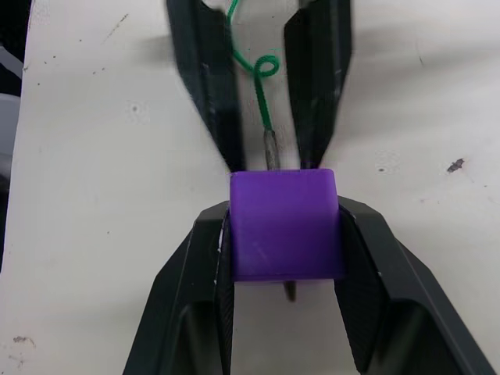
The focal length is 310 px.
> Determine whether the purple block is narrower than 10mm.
No
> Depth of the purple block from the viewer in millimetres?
Around 79mm
